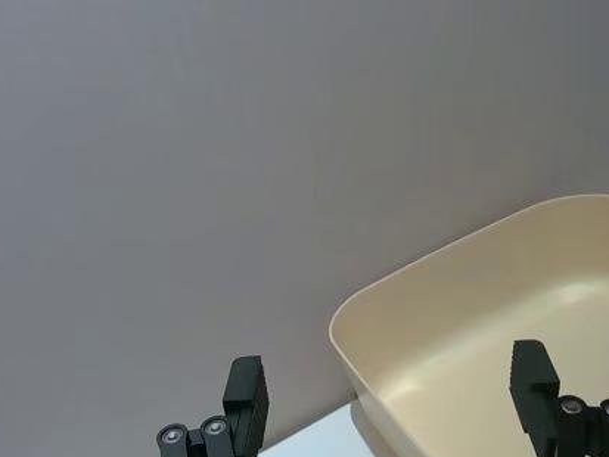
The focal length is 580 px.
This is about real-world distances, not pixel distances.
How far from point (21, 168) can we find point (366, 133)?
0.673 feet

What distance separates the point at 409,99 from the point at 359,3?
2.79 inches

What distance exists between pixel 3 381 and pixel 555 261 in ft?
1.307

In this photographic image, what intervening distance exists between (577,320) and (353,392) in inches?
6.96

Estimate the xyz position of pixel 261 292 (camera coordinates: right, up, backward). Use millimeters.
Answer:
(-28, -43, -392)

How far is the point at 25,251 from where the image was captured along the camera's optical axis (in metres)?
0.330

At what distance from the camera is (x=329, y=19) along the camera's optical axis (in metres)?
0.360

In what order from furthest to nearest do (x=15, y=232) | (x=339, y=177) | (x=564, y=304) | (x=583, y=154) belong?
1. (x=583, y=154)
2. (x=564, y=304)
3. (x=339, y=177)
4. (x=15, y=232)

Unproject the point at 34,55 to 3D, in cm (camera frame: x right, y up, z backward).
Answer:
(-13.4, 8.6, -30.7)

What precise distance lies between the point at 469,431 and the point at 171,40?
0.935ft

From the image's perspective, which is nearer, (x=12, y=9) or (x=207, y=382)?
(x=12, y=9)

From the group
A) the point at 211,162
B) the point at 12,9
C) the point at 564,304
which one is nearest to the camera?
the point at 12,9

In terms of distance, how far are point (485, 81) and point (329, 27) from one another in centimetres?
12.9

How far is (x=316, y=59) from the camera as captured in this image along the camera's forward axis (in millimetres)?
364

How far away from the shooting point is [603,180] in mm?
491

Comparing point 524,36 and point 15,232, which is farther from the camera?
point 524,36

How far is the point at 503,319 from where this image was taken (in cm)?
43.2

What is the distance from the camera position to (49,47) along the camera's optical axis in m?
0.309

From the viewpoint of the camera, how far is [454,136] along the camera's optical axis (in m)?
0.419

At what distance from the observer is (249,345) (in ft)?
1.310

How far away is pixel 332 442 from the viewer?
40.2 centimetres

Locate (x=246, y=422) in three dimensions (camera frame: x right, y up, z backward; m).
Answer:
(-0.016, -0.054, -0.159)

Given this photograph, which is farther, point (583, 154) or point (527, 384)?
point (583, 154)
